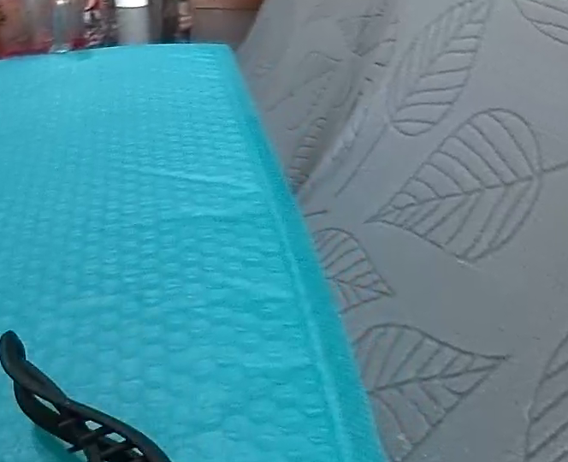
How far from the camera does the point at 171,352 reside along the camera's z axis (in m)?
0.16

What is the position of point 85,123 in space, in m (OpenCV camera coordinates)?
(-0.106, -0.065, 0.281)

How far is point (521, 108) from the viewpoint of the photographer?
0.29 metres

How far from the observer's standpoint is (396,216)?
0.35 meters

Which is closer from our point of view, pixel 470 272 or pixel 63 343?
pixel 63 343

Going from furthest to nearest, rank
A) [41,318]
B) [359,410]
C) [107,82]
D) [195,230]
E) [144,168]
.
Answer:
1. [107,82]
2. [144,168]
3. [195,230]
4. [41,318]
5. [359,410]

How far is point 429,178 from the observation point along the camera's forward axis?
33.8cm

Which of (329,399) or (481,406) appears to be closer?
(329,399)

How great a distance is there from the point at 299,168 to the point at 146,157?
0.34 meters

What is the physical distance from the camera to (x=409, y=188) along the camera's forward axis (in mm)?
350

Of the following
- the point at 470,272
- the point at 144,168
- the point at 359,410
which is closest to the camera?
the point at 359,410

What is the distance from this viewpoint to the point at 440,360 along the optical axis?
11.20 inches

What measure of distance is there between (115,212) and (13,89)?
0.17 meters

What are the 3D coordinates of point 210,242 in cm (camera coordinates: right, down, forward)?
(-2.8, 0.4, 20.3)

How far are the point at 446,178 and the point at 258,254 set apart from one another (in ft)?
0.58

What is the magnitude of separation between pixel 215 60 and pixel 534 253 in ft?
0.74

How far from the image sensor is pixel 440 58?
0.35m

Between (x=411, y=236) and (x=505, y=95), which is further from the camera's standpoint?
(x=411, y=236)

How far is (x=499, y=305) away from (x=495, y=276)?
0.02 meters

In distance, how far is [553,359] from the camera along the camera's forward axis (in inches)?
9.13

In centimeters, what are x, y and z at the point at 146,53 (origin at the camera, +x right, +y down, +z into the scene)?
(-8.8, -13.0, 35.4)

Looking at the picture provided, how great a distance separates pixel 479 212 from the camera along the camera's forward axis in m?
0.30

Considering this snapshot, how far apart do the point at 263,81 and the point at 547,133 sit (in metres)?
0.53
